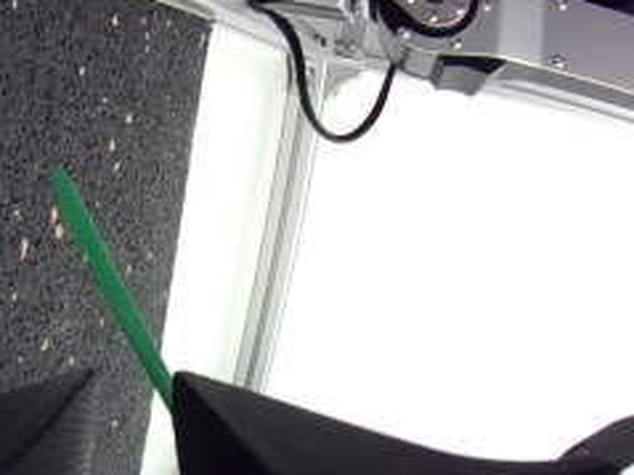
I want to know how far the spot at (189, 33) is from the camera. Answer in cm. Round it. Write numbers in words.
Thirty centimetres
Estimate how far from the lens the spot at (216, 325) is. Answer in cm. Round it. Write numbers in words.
Fifty-eight centimetres
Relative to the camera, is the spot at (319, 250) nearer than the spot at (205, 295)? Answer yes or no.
No
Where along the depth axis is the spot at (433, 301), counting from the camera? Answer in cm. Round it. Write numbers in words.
Seventy-five centimetres
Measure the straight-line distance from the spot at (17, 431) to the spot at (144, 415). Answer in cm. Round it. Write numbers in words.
Thirty-four centimetres
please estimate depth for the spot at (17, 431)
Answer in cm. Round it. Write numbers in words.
Six centimetres
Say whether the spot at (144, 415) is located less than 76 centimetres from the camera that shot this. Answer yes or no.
Yes
